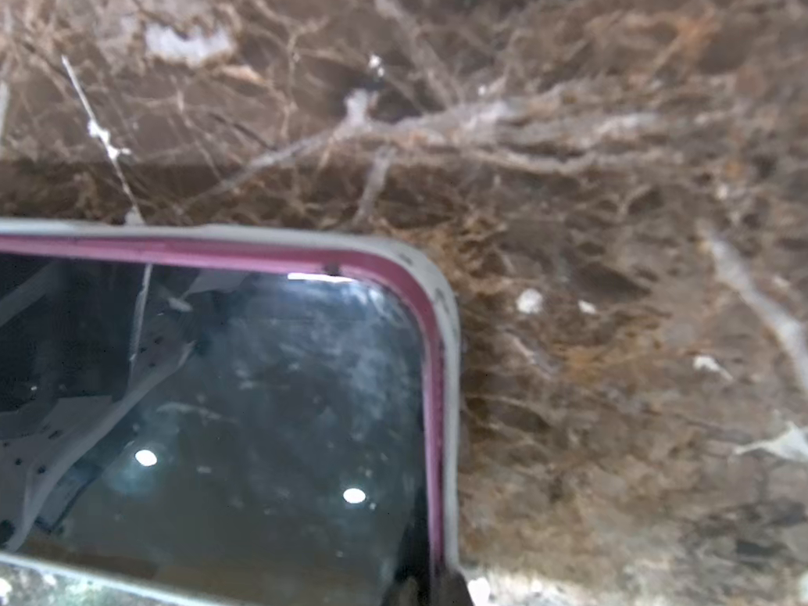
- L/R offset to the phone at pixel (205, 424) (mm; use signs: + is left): 39
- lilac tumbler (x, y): No lilac tumbler in this image.
